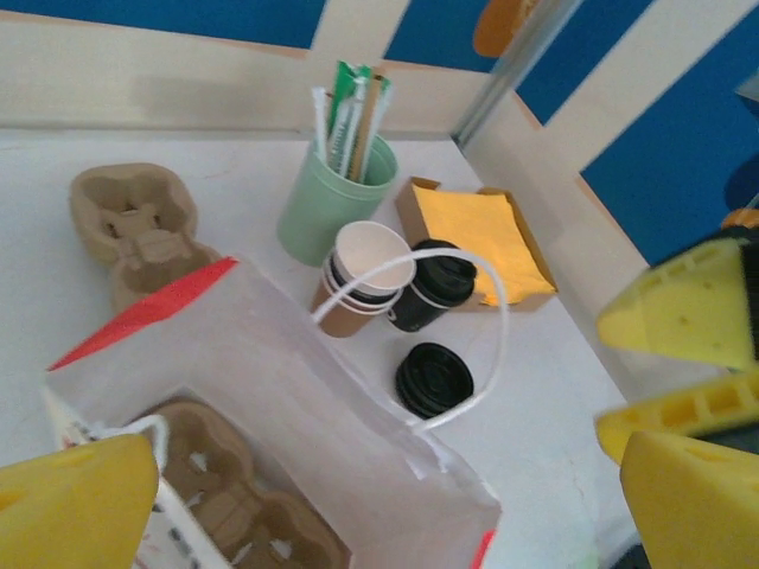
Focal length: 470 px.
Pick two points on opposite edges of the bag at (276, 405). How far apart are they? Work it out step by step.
Physical size ≈ 21.5 cm
Edges: (100, 332), (493, 495)
Size in the image = √((493 − 100)² + (495 − 332)²) = 425 px
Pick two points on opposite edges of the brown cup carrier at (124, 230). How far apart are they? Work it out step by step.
Physical size ≈ 11.0 cm
Edges: (86, 249), (191, 199)
Size in the image = √((191 − 86)² + (249 − 199)²) = 116 px
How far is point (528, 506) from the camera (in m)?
0.553
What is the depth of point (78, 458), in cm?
8.0
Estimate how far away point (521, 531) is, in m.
0.531
